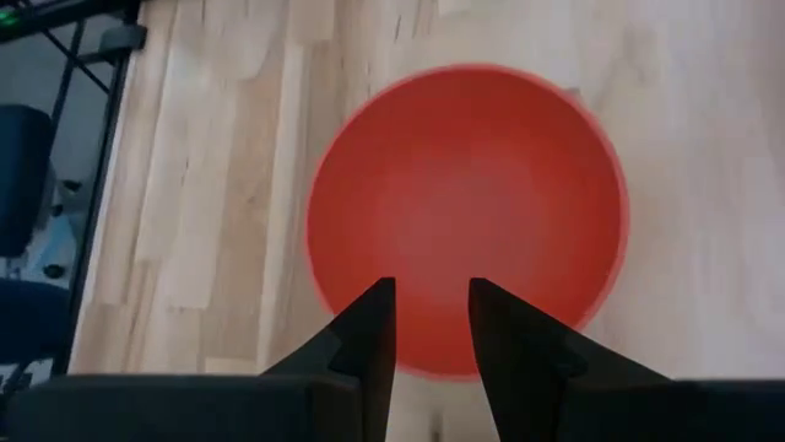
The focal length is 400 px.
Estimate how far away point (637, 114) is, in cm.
23.6
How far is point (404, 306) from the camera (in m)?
0.23
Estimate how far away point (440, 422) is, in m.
0.23
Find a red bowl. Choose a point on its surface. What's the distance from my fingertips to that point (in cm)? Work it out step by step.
Where the fingertips would meet: at (432, 292), depth ≈ 10.9 cm
Red bowl: at (466, 210), depth ≈ 24.4 cm
Ahead = object depth - fingertip depth = 24.4 - 10.9 = 13.5 cm
Right of the fingertips ≈ 3.4 cm
Down from the fingertips ≈ -2.7 cm
Distance = √(ahead² + right² + down²) = √(13.5² + 3.4² + (-2.7)²) = 14.2 cm
